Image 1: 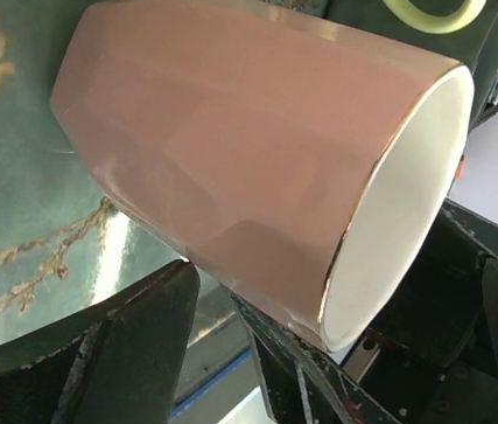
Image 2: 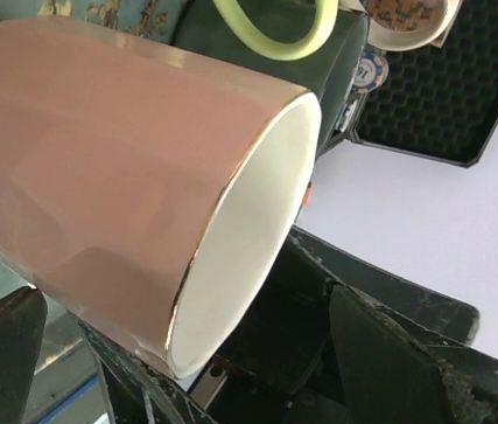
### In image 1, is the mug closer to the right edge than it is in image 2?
yes

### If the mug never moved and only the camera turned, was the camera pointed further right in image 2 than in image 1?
yes

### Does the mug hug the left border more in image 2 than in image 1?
yes

